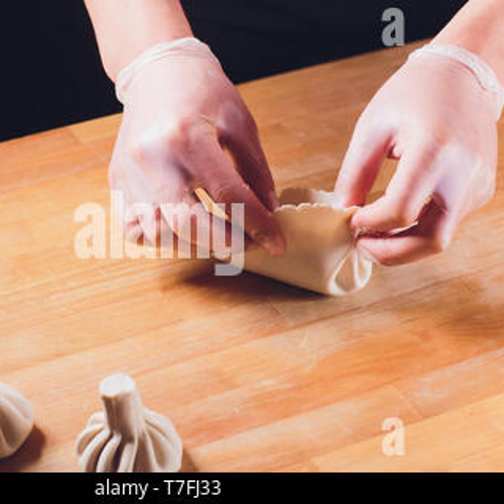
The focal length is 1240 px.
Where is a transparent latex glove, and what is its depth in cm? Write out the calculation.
Position in the image: (426, 156)
Opposite edges: (383, 263), (455, 62)
Span in pixels = sqrt((455 - 383)**2 + (263 - 62)**2) = 214 px
Physical span ~ 14.5 cm
Depth = focal length * physical span / span in pixels = 1240 * 14.5 / 214 = 84.0 cm
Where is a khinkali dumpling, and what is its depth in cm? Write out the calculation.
Position in the image: (314, 246)
Opposite edges: (274, 211), (363, 287)
Span in pixels = sqrt((363 - 274)**2 + (287 - 211)**2) = 117 px
Physical span ~ 8.0 cm
Depth = focal length * physical span / span in pixels = 1240 * 8.0 / 117 = 84.8 cm
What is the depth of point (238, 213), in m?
0.843
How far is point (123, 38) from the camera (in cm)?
95.6
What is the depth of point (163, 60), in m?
0.913
